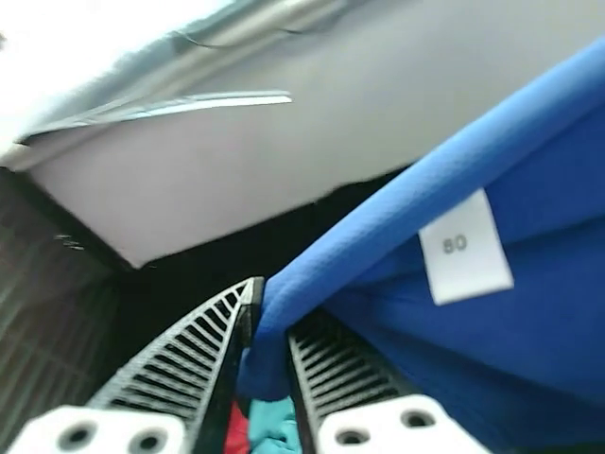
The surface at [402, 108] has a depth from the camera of 21 inches.
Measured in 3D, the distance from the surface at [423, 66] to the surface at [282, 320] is 18 inches.
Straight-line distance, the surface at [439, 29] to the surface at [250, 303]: 18 inches.
